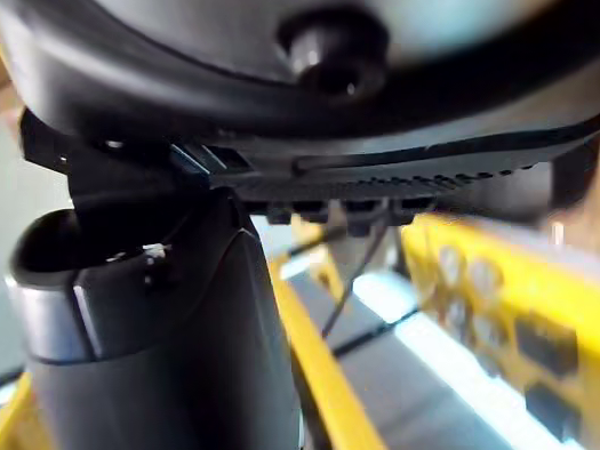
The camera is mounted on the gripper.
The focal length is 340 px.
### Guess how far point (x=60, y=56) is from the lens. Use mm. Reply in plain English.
Depth: 44 mm.

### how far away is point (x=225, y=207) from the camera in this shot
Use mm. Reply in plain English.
Point (x=225, y=207) sits about 66 mm away.

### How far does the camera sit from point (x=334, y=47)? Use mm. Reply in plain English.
41 mm.

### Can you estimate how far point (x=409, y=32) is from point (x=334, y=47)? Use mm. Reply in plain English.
About 10 mm, straight-line.

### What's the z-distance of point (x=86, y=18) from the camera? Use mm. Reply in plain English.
Depth: 42 mm.

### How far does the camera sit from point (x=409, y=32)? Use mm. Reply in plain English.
About 43 mm from the camera.

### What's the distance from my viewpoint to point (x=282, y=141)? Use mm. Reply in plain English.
It's roughly 52 mm from the lens.

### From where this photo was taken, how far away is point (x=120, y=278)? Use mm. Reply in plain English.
I'd say 48 mm.

